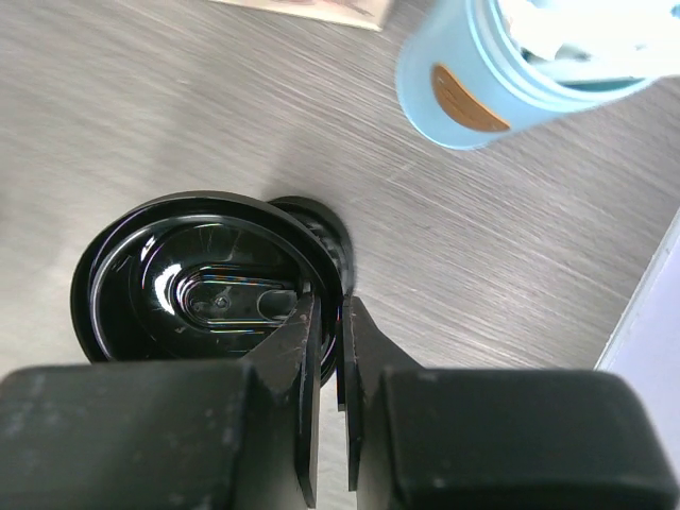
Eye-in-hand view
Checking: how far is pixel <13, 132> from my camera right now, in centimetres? Roughly 29.9 cm.
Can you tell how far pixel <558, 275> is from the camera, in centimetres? Roughly 35.7 cm.
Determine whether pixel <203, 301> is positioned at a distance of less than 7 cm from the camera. No.
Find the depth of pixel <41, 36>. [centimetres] Roughly 29.4 cm.
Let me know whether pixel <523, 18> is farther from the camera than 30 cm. No.
